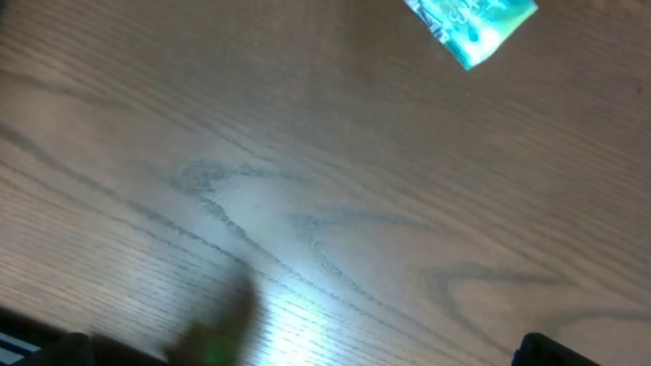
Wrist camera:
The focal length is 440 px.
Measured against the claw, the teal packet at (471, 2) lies right.
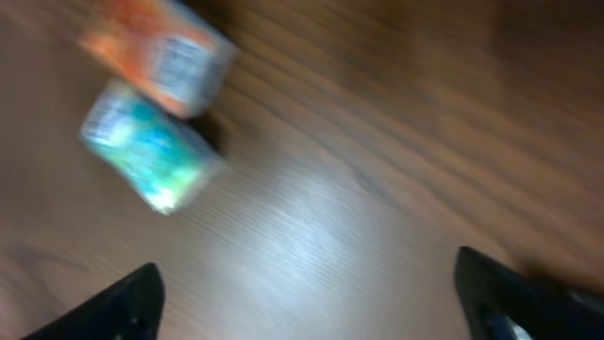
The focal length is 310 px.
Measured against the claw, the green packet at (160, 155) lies left.
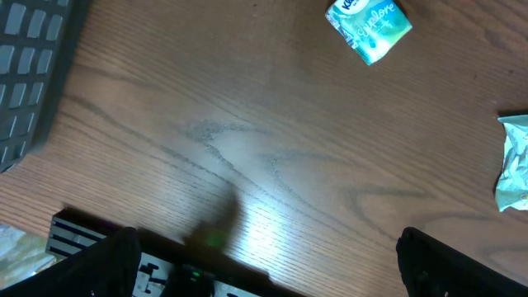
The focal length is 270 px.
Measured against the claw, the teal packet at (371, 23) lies right.
